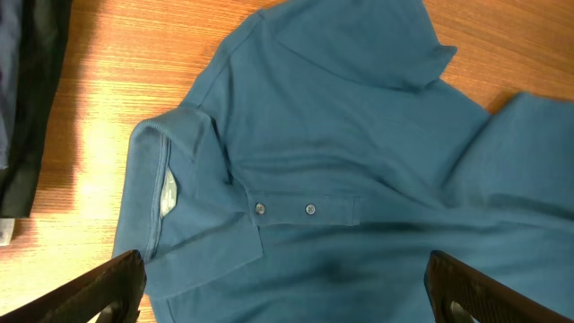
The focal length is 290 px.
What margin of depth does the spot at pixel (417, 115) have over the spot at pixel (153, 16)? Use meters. 0.086 metres
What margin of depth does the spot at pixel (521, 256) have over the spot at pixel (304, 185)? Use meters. 0.090 metres
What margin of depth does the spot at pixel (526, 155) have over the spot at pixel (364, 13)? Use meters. 0.080 metres
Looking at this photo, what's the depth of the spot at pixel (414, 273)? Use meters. 0.379 metres
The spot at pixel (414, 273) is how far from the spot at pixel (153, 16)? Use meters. 0.433 metres
